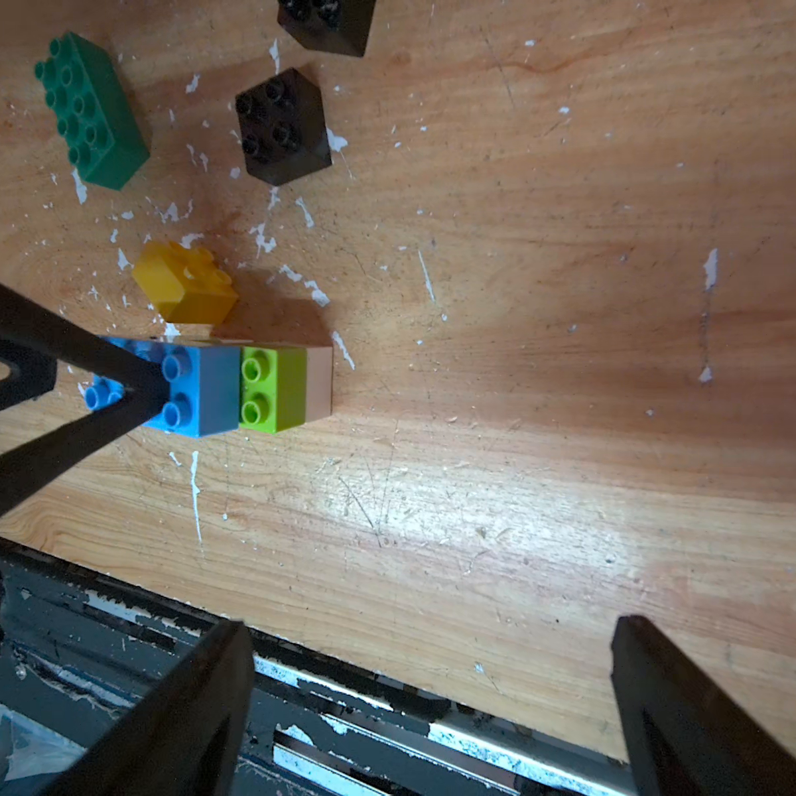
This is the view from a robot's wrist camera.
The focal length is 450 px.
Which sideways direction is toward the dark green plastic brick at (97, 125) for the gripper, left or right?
left
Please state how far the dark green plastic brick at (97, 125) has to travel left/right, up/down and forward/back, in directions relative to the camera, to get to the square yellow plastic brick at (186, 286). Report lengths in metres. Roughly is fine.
right: 0.06, down: 0.08 and back: 0.02
